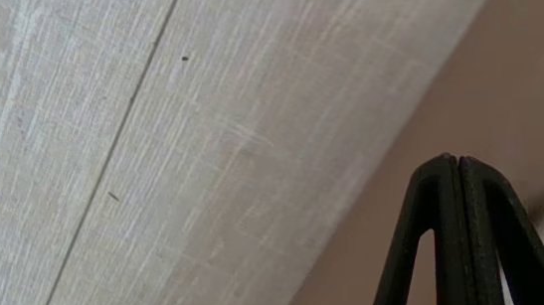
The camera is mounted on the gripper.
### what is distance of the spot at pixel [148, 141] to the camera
About 30.0 centimetres

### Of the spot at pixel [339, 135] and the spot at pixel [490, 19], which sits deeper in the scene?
The spot at pixel [339, 135]

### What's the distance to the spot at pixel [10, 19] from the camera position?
About 28.5 centimetres

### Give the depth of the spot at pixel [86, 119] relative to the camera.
About 30.2 centimetres

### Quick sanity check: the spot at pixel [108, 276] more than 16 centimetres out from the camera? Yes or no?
Yes

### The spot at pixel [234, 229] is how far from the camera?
About 31.6 centimetres

